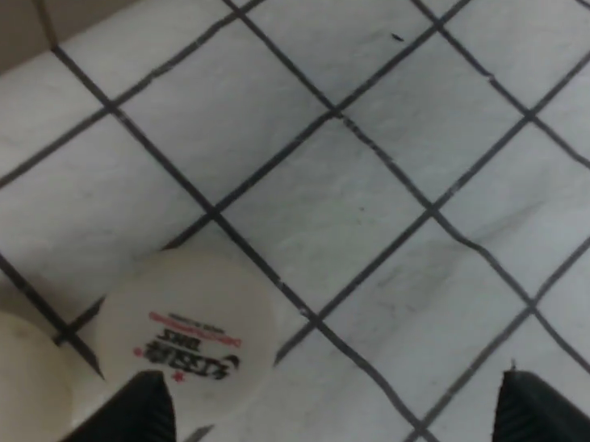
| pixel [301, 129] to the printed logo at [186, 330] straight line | 8.4 centimetres |
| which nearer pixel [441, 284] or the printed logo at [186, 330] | the printed logo at [186, 330] |
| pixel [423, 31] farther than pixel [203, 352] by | 8.1 centimetres |
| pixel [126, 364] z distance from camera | 16.1 centimetres |
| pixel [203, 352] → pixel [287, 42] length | 11.2 centimetres |
